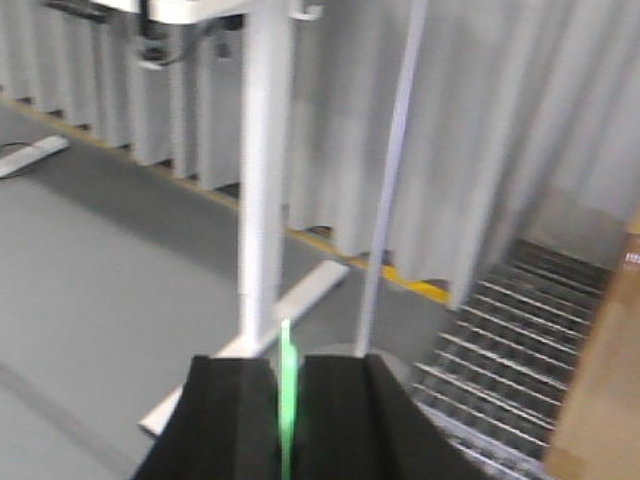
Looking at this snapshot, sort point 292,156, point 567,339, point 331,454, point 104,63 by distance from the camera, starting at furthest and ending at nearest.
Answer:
point 104,63
point 292,156
point 567,339
point 331,454

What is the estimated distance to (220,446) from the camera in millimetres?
90

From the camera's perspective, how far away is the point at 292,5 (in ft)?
3.740

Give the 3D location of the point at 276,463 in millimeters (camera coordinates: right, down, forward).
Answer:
(-5, 27, 88)

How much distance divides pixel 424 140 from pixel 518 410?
0.631 meters

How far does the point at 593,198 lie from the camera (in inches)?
62.97

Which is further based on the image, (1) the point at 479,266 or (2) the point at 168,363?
(1) the point at 479,266

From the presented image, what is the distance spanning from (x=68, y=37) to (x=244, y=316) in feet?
3.745

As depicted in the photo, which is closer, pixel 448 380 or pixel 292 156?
pixel 448 380

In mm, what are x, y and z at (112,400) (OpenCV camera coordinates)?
(-414, 319, 1440)

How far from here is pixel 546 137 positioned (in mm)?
1523

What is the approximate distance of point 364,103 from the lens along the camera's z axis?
5.357ft

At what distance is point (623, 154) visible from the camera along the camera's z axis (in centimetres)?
152.0

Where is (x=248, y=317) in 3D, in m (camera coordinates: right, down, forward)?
(-0.149, 0.164, 1.516)

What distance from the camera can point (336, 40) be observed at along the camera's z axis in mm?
1612

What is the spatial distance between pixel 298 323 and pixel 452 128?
1.808 ft

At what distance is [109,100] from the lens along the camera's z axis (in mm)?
2101

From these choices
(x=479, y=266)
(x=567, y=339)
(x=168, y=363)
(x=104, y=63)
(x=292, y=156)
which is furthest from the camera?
(x=104, y=63)

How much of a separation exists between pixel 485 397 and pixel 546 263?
0.486 m

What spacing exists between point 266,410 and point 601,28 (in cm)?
144.4

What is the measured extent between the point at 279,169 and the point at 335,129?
426 millimetres

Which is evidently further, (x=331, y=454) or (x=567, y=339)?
(x=567, y=339)

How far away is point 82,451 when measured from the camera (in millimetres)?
1340
